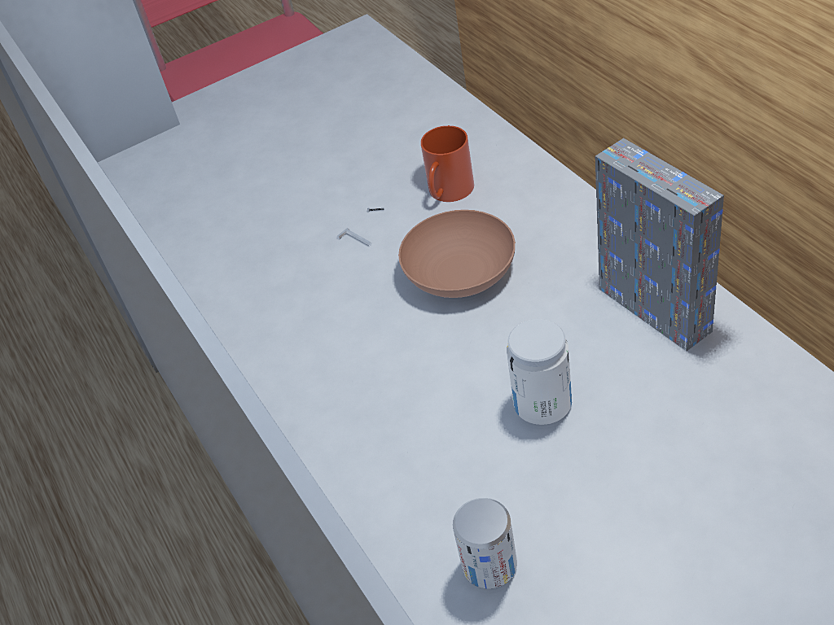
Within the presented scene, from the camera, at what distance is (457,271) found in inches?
69.93

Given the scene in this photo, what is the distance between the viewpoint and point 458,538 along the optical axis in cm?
129.6

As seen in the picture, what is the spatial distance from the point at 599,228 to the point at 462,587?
589mm

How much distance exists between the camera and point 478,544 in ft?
4.209

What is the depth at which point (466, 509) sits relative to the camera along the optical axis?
1.320 meters

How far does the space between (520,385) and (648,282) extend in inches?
10.60

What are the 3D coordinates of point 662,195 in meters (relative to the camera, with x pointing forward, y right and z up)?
(1.423, 0.338, 0.161)

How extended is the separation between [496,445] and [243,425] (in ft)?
1.605

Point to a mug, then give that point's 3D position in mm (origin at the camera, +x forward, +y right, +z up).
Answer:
(447, 168), at (1855, 55, 259)

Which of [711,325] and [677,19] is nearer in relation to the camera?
[711,325]

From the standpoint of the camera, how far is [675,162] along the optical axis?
80.91 inches

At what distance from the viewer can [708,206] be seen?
1.396m

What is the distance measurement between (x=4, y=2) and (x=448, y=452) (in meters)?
1.168

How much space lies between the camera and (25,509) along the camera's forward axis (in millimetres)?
2358

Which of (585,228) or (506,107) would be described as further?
(506,107)

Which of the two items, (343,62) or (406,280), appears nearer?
(406,280)

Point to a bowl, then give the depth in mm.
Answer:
(457, 253), 1806 mm

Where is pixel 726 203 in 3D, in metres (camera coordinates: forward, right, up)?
(1.971, 0.591, 0.209)

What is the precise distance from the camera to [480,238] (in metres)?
1.805
